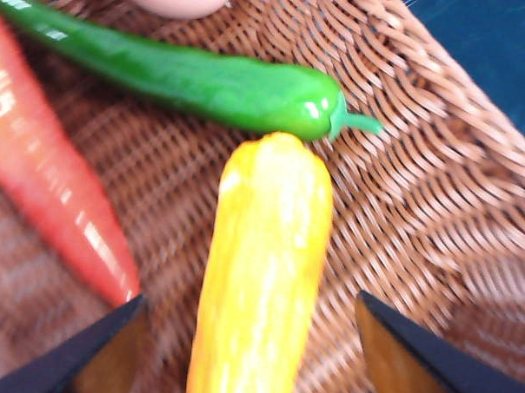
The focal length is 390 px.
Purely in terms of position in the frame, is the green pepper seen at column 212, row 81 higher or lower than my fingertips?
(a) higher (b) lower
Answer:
(a) higher
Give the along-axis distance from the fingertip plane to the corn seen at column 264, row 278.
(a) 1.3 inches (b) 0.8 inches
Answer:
(b) 0.8 inches
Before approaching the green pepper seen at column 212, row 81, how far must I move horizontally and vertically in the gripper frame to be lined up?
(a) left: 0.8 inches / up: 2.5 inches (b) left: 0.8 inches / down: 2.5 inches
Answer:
(a) left: 0.8 inches / up: 2.5 inches
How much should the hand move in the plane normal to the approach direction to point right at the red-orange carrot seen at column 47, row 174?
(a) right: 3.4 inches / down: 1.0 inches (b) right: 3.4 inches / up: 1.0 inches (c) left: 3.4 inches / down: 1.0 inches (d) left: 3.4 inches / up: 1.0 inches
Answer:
(d) left: 3.4 inches / up: 1.0 inches
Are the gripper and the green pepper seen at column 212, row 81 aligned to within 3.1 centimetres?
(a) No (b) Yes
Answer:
(a) No
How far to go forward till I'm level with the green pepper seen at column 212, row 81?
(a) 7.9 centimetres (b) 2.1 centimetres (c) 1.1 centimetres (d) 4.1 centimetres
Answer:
(a) 7.9 centimetres
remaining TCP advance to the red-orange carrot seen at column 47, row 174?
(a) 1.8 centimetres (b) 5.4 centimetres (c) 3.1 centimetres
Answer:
(b) 5.4 centimetres
